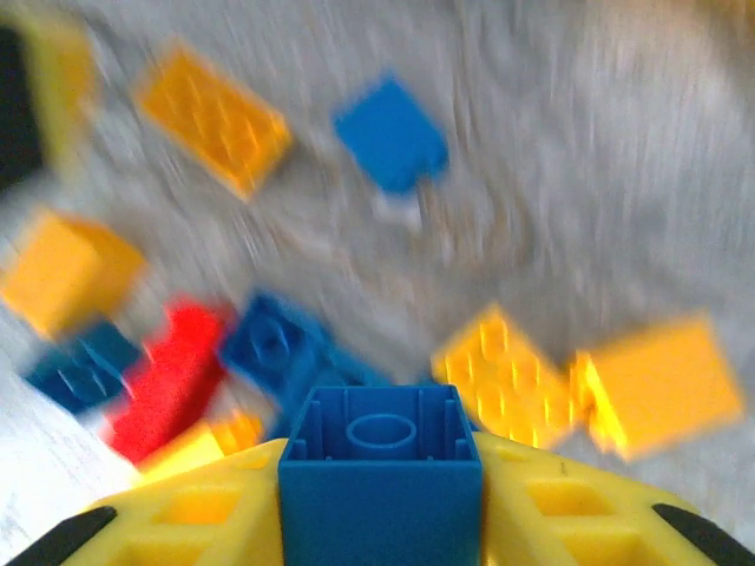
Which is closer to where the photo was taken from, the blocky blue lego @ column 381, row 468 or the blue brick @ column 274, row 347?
blocky blue lego
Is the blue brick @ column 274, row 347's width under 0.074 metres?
yes
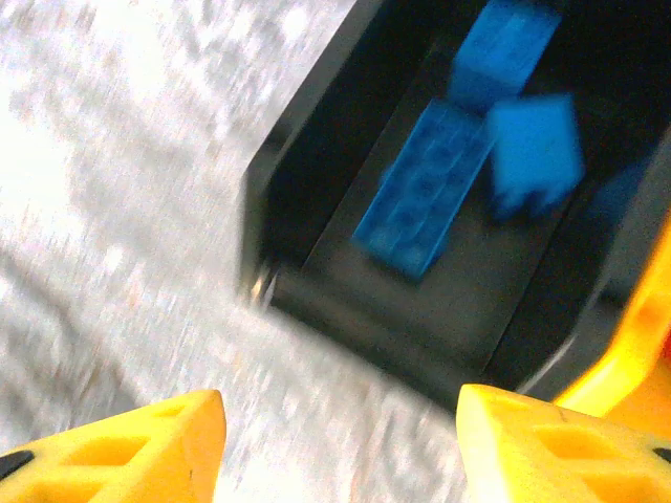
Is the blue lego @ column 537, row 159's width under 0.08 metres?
yes
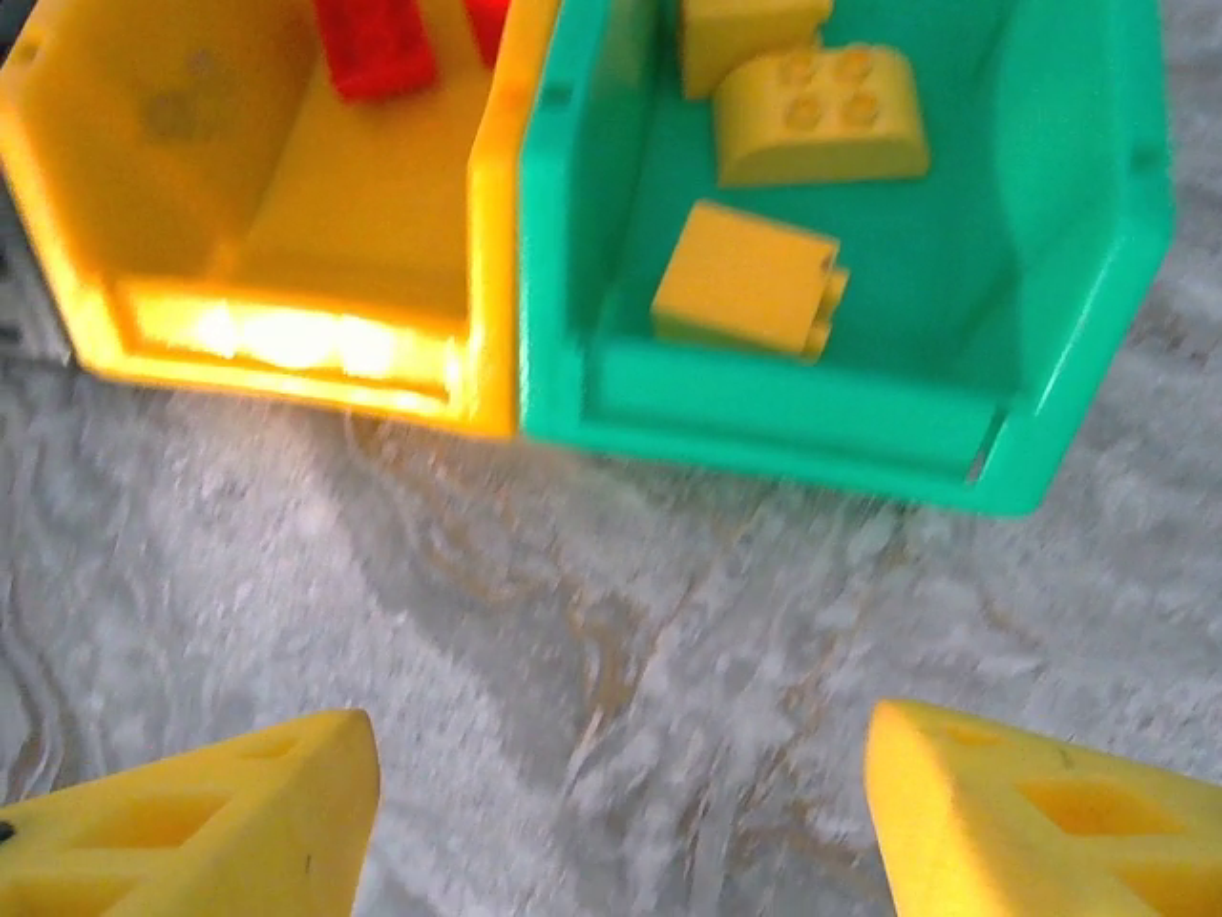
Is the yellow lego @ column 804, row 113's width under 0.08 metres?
yes
